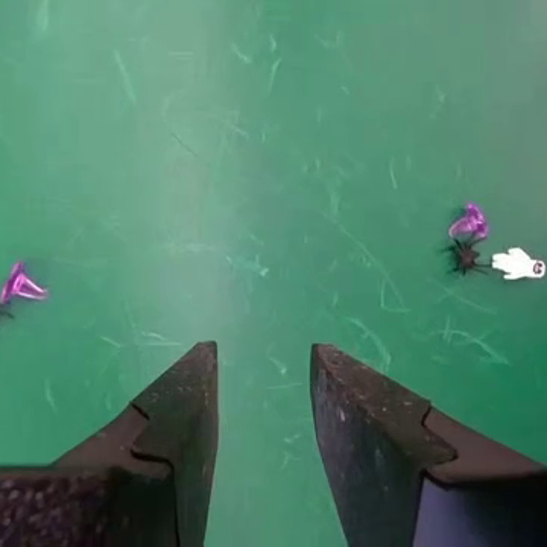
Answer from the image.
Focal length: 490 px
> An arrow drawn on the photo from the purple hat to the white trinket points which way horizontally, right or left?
Right
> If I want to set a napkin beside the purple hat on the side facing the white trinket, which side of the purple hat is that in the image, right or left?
Right
